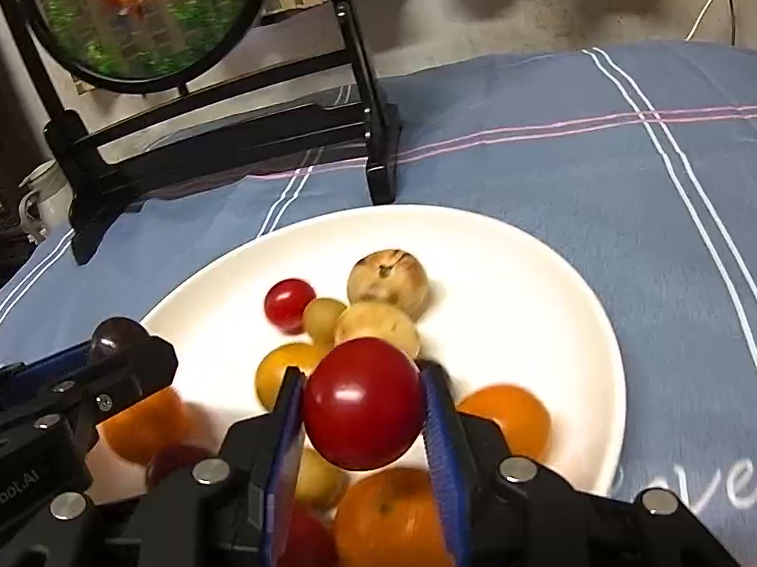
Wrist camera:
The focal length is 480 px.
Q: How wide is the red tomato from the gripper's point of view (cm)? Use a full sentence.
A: From the image, the width of the red tomato is estimated at 2.7 cm.
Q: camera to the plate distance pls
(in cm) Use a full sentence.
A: The estimated depth of the plate from the camera is 19.1 cm.
